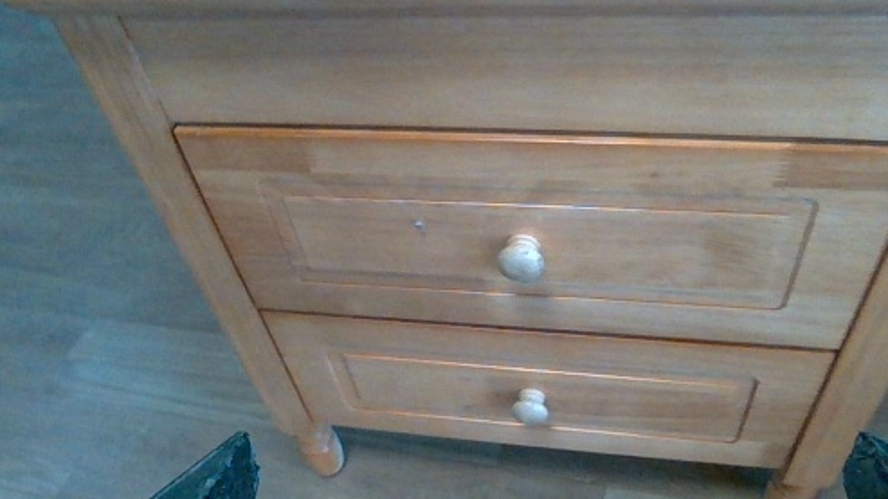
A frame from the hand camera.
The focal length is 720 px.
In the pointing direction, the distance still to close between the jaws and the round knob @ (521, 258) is 259 mm.
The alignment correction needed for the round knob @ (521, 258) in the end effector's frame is 13 mm right and 105 mm down.
